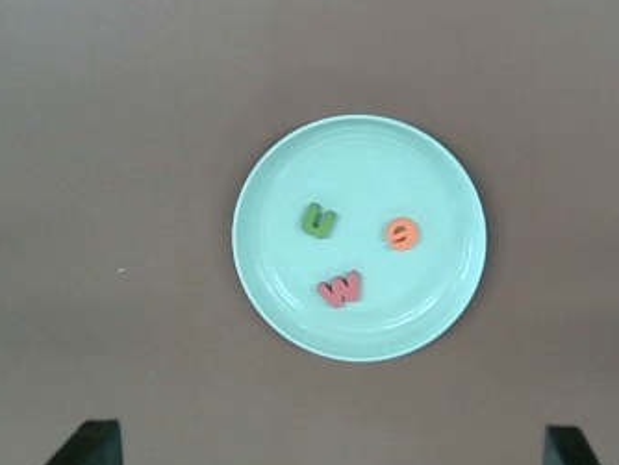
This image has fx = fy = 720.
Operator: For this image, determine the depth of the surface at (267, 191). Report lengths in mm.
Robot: approx. 575 millimeters
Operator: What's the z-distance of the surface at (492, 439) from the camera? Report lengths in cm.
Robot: approx. 60.9 centimeters
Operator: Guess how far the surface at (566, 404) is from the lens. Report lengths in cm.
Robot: approx. 59.2 centimeters
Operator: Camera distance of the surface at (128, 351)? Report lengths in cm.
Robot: approx. 63.7 centimeters
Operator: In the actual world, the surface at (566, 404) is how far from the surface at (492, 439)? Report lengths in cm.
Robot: approx. 7.0 centimeters
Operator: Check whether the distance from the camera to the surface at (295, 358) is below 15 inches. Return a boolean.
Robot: false
